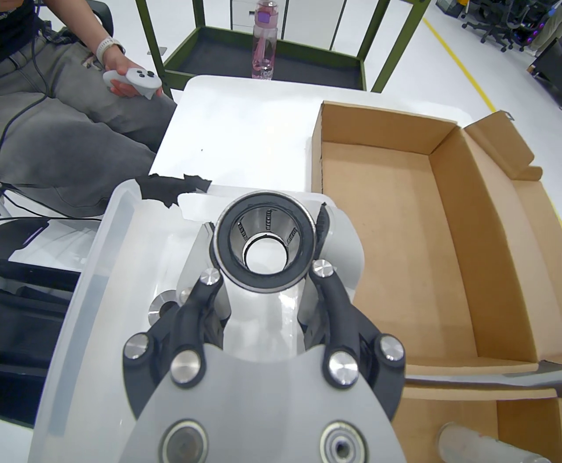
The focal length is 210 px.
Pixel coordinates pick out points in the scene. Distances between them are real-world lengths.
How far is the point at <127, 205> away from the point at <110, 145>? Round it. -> 27 cm
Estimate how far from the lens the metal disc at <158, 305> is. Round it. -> 19 cm
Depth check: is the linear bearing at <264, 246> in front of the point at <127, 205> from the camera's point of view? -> Nope
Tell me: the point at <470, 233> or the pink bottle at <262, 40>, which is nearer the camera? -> The point at <470, 233>
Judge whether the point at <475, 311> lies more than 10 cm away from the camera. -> Yep
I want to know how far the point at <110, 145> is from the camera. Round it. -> 37 cm
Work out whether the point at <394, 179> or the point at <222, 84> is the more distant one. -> The point at <222, 84>
